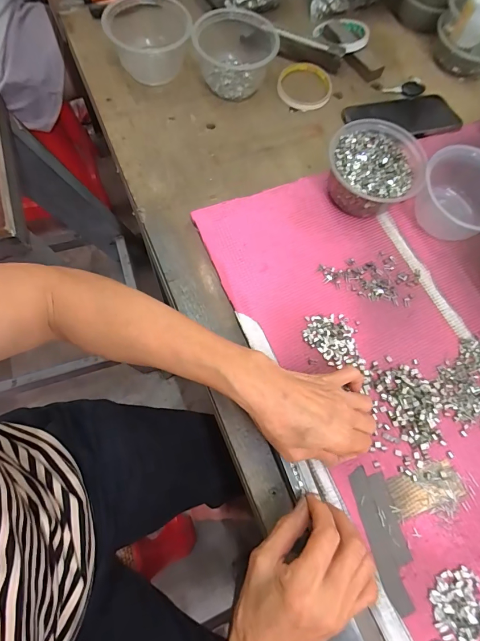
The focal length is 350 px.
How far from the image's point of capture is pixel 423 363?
0.389 m

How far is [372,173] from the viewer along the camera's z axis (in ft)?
1.375

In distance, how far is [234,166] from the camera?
47.0 cm

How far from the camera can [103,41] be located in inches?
19.96

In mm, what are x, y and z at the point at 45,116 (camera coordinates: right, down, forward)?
(-453, -475, 808)

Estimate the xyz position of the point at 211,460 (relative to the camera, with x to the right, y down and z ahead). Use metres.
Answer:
(-0.048, 0.231, 0.572)

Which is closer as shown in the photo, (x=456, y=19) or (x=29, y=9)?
(x=456, y=19)

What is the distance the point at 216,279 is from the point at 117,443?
312mm

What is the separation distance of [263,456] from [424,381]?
0.626 feet

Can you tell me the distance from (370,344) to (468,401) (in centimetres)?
11.6

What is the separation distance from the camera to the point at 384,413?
14.43 inches

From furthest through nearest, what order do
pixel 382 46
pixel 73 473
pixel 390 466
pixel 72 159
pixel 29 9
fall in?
pixel 72 159 → pixel 29 9 → pixel 382 46 → pixel 73 473 → pixel 390 466

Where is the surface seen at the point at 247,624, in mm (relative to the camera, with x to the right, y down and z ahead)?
(6, 222, 252)

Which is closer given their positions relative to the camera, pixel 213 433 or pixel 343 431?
pixel 343 431

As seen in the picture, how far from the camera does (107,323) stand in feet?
0.947

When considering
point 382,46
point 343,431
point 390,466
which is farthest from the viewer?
point 382,46

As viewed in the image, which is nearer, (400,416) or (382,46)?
(400,416)

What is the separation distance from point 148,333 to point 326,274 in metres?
0.228

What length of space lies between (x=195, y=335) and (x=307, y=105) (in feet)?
1.383

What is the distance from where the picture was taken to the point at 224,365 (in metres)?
0.288

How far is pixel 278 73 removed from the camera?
52.5 centimetres

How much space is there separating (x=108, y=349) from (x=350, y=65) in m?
0.566

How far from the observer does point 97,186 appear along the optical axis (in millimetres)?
1131
